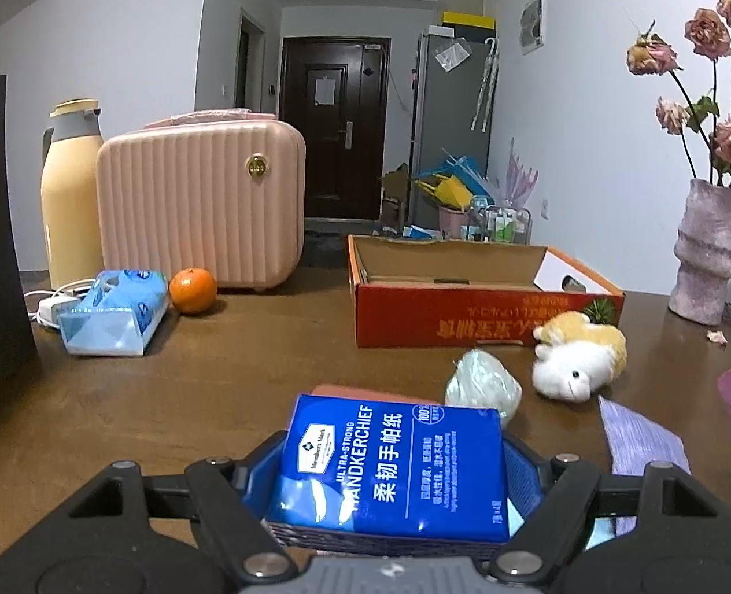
[request] What distance separates the point at column 572, row 264 from the camera (centimeters)? Digits only.
[reply] 59.3
[request] The plush toy seen at column 579, row 357 is how far from the camera (centimeters)? Digits only.
[reply] 36.1
[request] Compute the depth of the brown table seen at column 212, row 386 in camera coordinates. (in centimeters) Digits only.
[reply] 37.8
